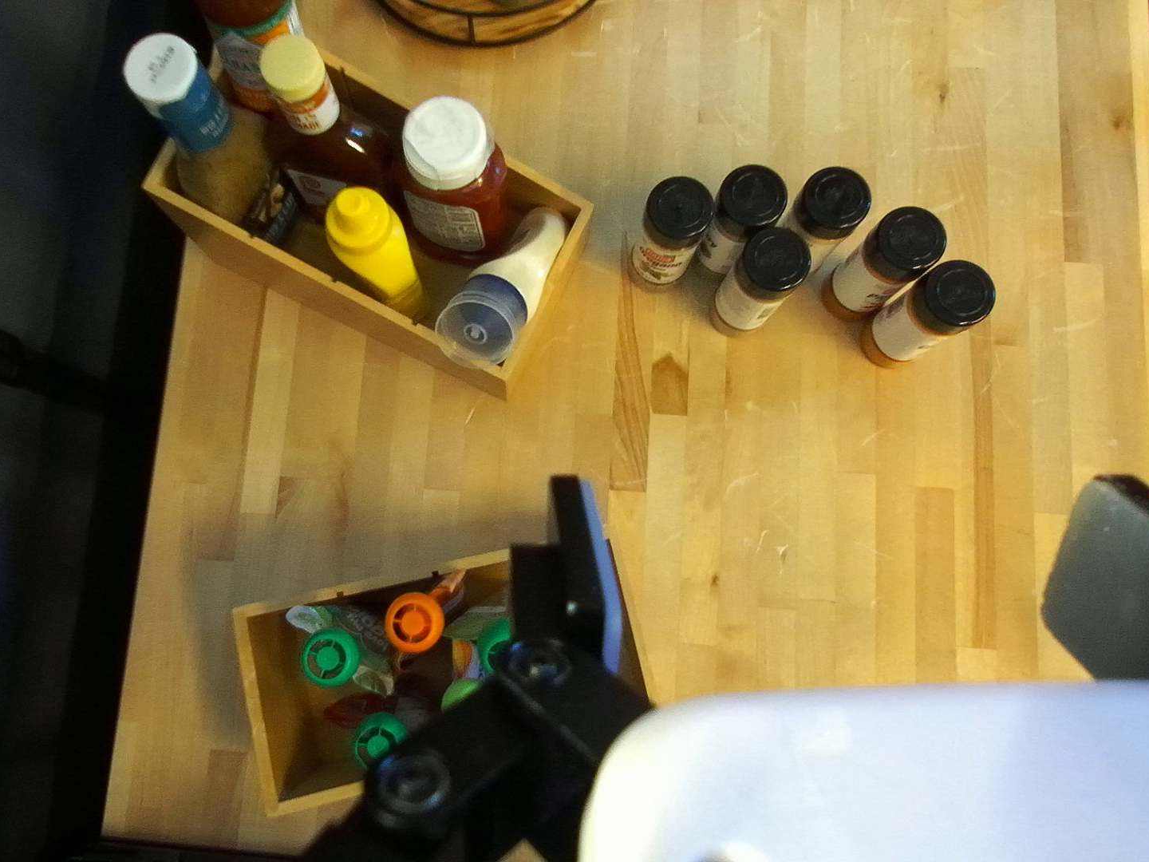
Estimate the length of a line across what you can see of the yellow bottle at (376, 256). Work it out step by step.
Physical size ≈ 4.0 cm
Endpoints: (357, 273), (405, 233)
Size in the image = √((405 - 357)² + (273 - 233)²) = 62 px
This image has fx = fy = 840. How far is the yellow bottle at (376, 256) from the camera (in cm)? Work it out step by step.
Distance = focal length × physical size / size in the image = 840 × 4.0 / 62 = 54.2 cm
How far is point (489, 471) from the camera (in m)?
0.641
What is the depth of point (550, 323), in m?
0.657
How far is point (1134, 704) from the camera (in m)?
0.079
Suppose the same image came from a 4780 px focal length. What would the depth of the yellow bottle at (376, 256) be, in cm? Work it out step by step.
Distance = focal length × physical size / size in the image = 4780 × 4.0 / 62 = 308.4 cm
